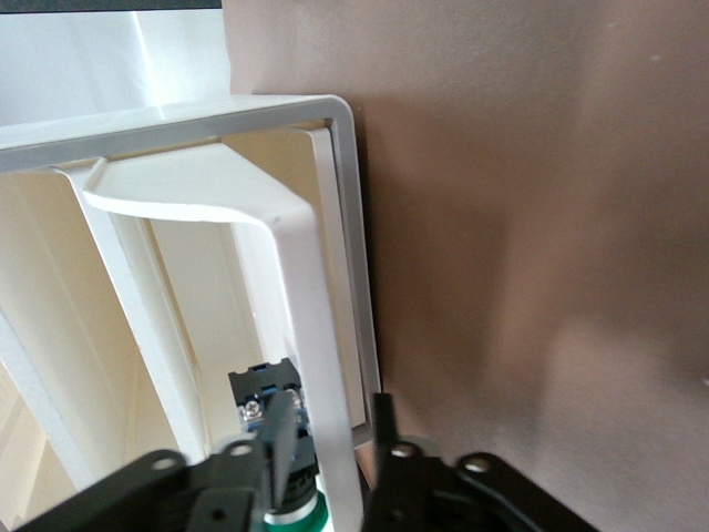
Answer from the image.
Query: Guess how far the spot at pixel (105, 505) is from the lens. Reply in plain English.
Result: Approximately 0.094m.
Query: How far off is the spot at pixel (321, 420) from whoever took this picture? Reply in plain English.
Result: It's roughly 0.149m from the lens.
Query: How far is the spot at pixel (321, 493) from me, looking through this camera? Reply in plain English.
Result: Looks like 0.185m.
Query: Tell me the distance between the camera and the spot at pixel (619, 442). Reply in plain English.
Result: Somewhere near 0.145m.
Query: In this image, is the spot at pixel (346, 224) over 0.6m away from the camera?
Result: No.
